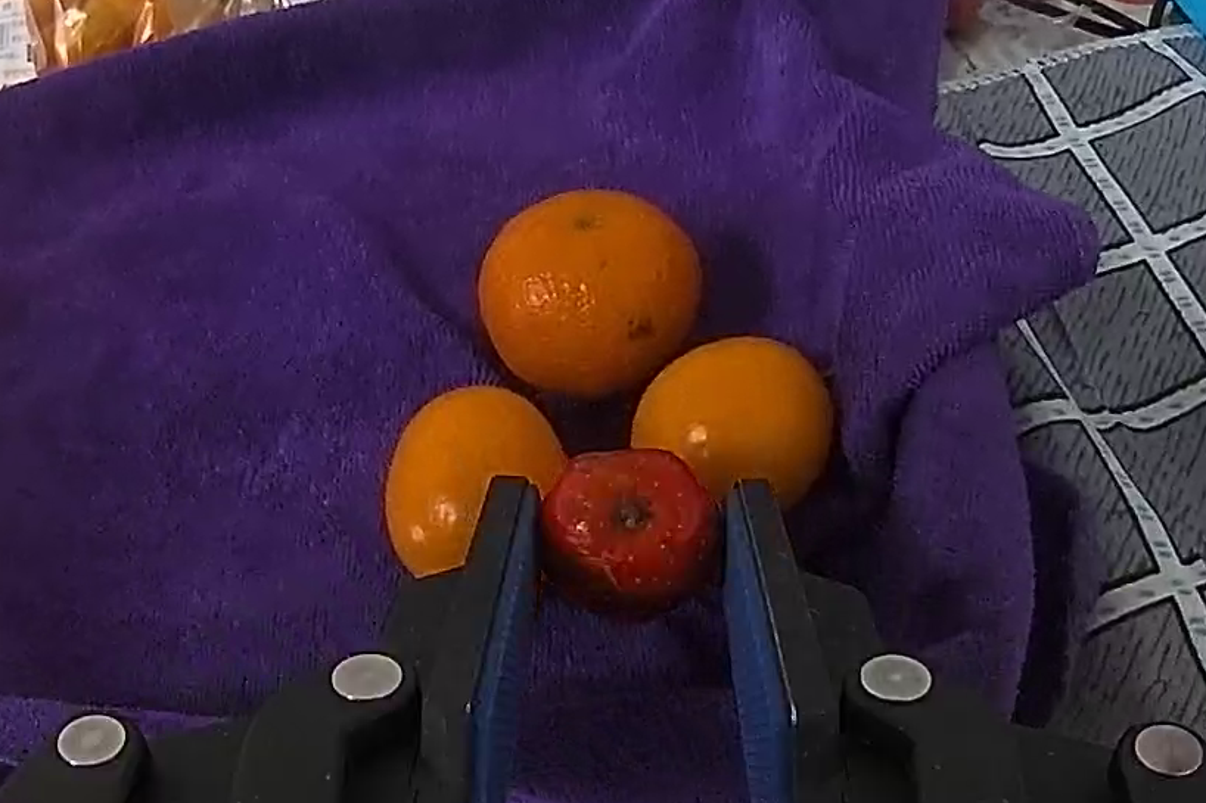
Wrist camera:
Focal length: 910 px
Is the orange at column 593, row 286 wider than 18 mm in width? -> Yes
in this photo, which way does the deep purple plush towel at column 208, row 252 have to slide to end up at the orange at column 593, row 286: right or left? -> Right
